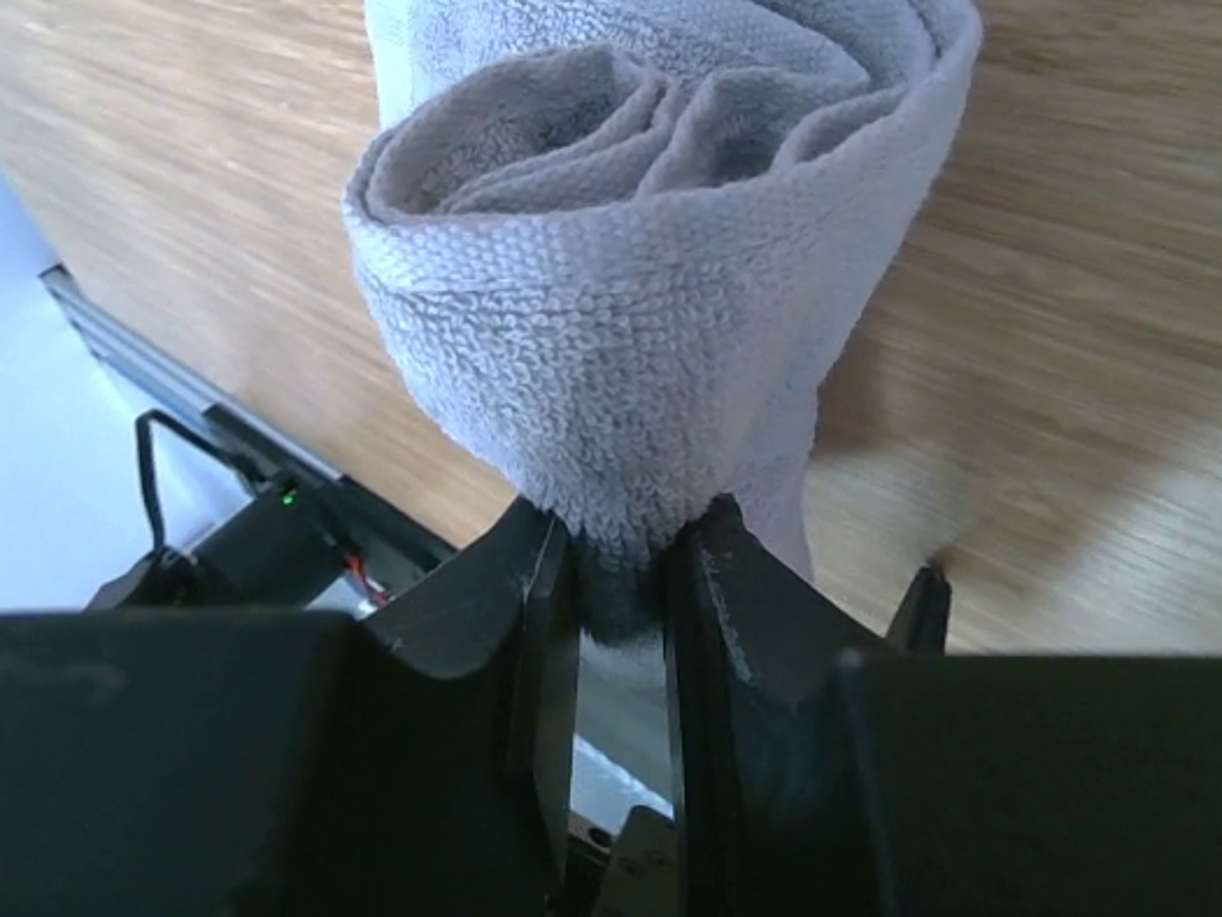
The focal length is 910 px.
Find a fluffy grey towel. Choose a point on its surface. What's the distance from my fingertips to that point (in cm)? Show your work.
Where the fingertips would meet: at (624, 467), depth ≈ 14.9 cm
Fluffy grey towel: at (676, 61), depth ≈ 13.8 cm
Ahead = object depth − fingertip depth = 13.8 − 14.9 = -1.1 cm
Right of the fingertips ≈ 0.8 cm
Down from the fingertips ≈ -6.3 cm
Straight-line distance = √(ahead² + right² + down²) = √((-1.1)² + 0.8² + (-6.3)²) = 6.4 cm
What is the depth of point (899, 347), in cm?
16.7
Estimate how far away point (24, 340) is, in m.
0.63
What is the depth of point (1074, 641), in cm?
3.4
